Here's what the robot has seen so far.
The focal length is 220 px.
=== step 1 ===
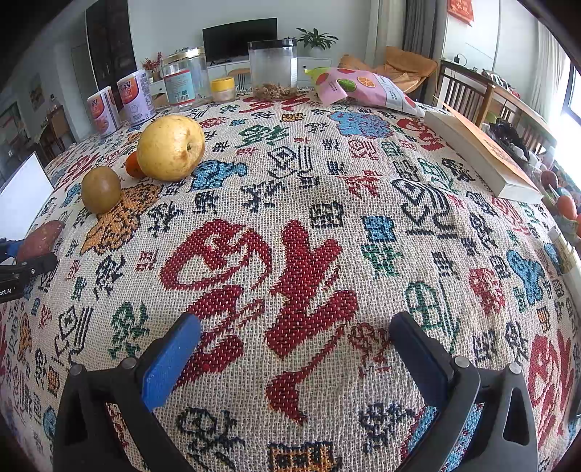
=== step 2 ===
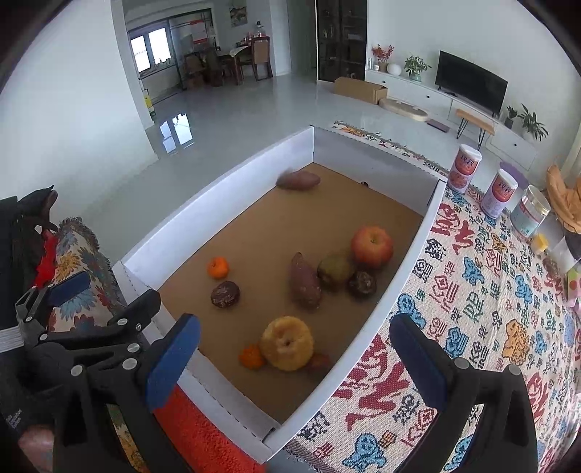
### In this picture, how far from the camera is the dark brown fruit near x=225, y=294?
286mm

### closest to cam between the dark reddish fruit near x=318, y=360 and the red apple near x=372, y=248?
the dark reddish fruit

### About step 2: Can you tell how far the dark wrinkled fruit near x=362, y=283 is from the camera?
288mm

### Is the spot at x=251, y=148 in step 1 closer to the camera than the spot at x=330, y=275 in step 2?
yes

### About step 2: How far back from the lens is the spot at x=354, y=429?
207mm

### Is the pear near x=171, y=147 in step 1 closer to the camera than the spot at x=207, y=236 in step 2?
yes

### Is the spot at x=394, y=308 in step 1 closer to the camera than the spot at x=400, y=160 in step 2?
yes

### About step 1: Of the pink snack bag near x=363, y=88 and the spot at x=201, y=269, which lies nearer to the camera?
the spot at x=201, y=269

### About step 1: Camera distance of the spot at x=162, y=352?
69mm

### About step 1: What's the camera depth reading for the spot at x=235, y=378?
93mm

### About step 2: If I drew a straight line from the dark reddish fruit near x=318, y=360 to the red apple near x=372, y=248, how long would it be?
163mm

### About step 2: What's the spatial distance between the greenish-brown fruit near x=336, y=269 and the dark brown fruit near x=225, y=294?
151mm

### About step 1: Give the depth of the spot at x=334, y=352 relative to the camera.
101mm

